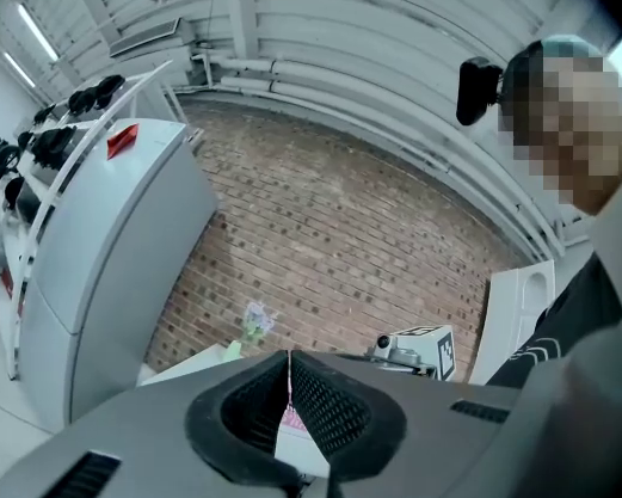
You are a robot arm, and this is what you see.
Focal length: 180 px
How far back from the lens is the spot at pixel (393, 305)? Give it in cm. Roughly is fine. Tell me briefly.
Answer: Looks like 111cm.
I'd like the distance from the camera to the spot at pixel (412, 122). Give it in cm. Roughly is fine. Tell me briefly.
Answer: That's 117cm.
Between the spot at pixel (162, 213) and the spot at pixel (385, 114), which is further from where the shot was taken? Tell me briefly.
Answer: The spot at pixel (385, 114) lies farther out.
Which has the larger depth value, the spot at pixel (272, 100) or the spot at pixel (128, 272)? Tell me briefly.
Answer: My answer is the spot at pixel (272, 100).
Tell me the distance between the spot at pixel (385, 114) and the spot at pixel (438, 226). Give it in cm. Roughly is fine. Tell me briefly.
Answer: Approximately 97cm.
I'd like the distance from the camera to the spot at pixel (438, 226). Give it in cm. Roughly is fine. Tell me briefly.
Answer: Roughly 135cm from the viewpoint.
